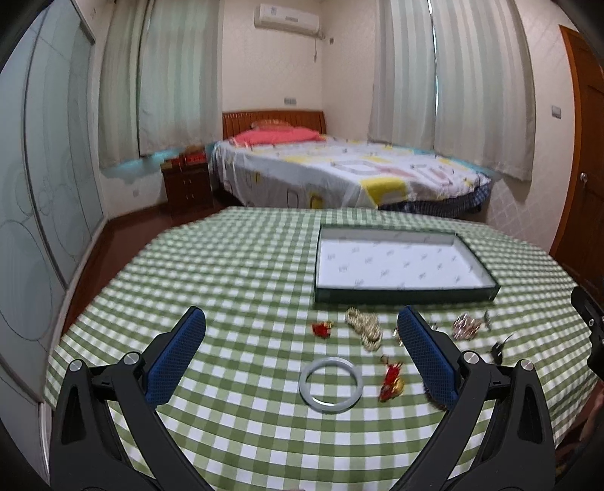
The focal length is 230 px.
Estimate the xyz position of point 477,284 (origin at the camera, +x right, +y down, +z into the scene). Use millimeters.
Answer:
(329, 76, 341)

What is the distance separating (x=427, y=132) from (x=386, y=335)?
195.7cm

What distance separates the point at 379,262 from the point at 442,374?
1.213 feet

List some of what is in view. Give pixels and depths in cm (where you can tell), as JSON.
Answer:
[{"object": "pale bangle", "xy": [331, 383]}, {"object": "shallow dark green tray", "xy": [400, 294], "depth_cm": 30.4}, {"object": "bed", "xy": [340, 170], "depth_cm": 83.9}, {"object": "pale bead strand", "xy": [365, 325]}]

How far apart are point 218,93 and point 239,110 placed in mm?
347

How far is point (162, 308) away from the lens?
31.0cm

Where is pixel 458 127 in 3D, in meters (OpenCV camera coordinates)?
(1.211, -0.909, 1.340)

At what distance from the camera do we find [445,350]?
70 millimetres

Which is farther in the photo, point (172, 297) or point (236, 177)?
point (236, 177)

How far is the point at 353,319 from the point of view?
0.295 m

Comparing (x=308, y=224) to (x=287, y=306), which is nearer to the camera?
(x=287, y=306)

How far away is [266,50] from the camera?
6.591 feet

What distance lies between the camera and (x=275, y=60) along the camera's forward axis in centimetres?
213.7

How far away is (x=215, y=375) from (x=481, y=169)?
195.5 centimetres

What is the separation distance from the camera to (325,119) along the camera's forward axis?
2.752m

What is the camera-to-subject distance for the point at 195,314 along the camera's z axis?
9.7 cm

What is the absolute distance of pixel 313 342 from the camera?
0.271 meters

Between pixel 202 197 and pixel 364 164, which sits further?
pixel 202 197
